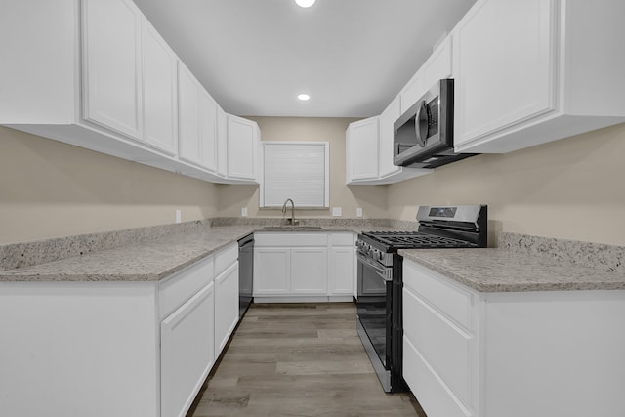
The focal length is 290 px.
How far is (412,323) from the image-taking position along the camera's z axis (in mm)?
1590

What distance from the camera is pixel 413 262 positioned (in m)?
1.59

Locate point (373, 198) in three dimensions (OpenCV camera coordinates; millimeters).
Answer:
(847, -136, 3980)

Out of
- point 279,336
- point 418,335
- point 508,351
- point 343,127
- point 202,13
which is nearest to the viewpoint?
point 508,351

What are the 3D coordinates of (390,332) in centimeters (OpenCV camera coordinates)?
(48, 77, 179)

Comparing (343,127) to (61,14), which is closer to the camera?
(61,14)

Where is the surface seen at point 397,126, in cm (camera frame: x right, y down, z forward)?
(71, -68, 238)

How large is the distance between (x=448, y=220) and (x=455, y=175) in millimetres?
425

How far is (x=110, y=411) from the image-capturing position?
3.75 ft

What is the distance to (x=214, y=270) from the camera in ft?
6.44

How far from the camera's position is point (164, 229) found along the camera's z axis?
244 centimetres

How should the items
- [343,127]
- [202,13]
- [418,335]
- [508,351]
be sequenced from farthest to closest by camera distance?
[343,127] → [202,13] → [418,335] → [508,351]

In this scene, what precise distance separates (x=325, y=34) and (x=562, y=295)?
2074 millimetres

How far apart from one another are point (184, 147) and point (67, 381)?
150 centimetres

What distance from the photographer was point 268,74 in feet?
8.85

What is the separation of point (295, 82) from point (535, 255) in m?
2.42

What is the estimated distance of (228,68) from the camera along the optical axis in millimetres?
2605

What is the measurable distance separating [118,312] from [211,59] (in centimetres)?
213

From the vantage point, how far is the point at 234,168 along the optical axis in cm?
332

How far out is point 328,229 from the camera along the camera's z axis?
3477 mm

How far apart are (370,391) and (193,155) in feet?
6.93

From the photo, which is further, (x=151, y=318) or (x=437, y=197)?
(x=437, y=197)

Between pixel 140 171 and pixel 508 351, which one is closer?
pixel 508 351
